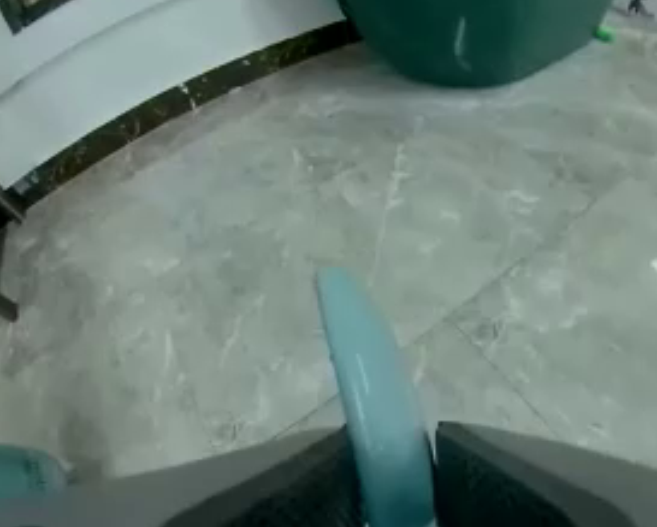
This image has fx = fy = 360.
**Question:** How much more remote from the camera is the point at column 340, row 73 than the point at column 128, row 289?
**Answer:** ~13.5 inches

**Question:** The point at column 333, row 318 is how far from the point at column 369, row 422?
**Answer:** ~1.3 inches

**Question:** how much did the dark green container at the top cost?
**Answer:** i can't tell its price from a photo.

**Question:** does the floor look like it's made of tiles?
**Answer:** yes, you can see thin seams between the grey marbled tiles.

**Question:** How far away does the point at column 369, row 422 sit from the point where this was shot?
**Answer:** ~3.9 inches

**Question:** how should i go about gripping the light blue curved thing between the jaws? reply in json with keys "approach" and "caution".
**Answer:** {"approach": "close the jaws evenly on both sides of it and check the hold before lifting", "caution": "its surface looks smooth and shiny, so it could slip"}

